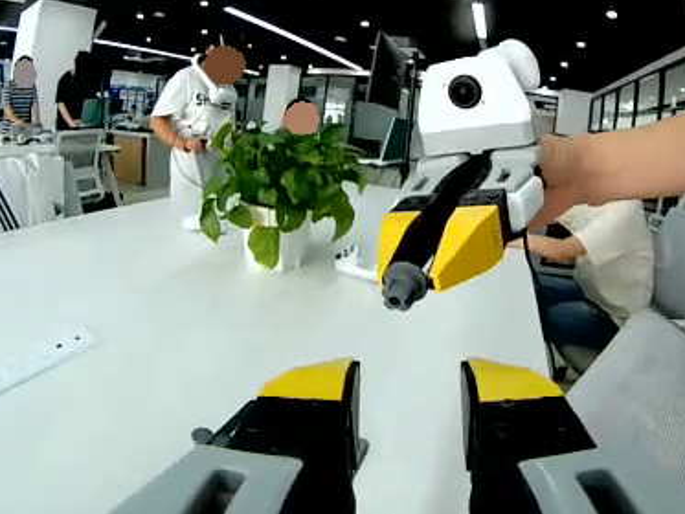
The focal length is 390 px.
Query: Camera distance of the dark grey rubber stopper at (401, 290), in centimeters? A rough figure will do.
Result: I'd estimate 15 cm.
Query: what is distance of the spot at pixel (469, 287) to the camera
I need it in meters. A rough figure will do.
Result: Roughly 0.77 m.
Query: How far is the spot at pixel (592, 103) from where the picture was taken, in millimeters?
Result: Somewhere near 4512 mm.
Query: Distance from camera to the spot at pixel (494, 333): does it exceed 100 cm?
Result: no
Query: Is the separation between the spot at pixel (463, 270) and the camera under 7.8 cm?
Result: no
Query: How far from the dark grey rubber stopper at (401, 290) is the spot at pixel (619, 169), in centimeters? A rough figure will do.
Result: Straight line: 25 cm.
